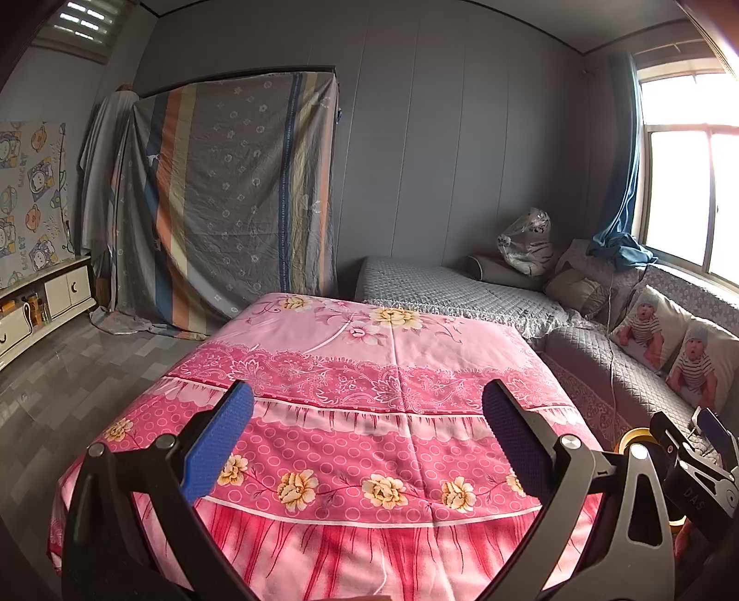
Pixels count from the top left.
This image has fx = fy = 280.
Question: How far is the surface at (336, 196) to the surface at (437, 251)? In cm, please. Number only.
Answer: 86.0

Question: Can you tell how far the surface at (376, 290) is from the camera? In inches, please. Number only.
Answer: 51.4

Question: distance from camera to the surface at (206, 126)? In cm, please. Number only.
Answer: 124.0

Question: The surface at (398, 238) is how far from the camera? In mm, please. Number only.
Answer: 2058

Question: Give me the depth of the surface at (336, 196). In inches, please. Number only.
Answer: 75.9

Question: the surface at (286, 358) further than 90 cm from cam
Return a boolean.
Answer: False

